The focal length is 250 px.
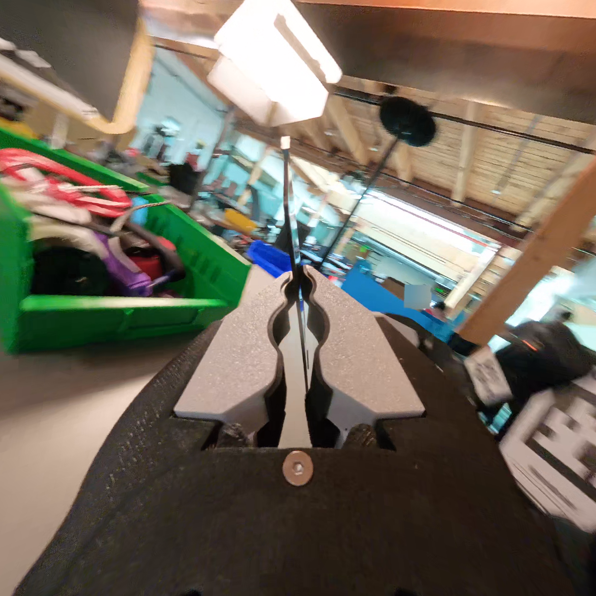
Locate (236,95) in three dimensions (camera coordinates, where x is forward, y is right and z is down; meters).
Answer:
(0.704, -0.173, -0.565)

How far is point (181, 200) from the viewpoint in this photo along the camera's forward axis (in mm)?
2214

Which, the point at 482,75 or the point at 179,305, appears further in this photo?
the point at 482,75

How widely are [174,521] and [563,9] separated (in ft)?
9.02

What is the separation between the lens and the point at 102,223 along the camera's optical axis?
30.1 centimetres

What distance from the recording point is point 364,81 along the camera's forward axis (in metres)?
3.63

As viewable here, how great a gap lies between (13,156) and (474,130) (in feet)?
14.63

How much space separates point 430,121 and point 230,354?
1811 millimetres

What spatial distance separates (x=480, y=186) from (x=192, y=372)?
19.695 feet

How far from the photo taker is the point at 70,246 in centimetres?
20.5

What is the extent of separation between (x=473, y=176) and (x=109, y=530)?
19.118 ft

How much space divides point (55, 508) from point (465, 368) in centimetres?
30.2

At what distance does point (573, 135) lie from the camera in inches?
109.58

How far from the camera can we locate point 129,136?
187.6 centimetres

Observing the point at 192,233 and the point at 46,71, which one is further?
the point at 46,71

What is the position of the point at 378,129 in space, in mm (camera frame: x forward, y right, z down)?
(4718, 1492, -3150)

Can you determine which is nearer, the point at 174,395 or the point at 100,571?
the point at 100,571

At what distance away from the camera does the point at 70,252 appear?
8.10 inches

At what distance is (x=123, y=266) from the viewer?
10.21 inches

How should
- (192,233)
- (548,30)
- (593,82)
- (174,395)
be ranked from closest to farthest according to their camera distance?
1. (174,395)
2. (192,233)
3. (593,82)
4. (548,30)

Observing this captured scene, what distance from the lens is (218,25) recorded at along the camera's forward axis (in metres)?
3.38

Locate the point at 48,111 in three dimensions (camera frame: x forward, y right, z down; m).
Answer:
(1.227, -1.219, -0.913)

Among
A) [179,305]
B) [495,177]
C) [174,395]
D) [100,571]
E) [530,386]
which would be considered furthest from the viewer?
[495,177]
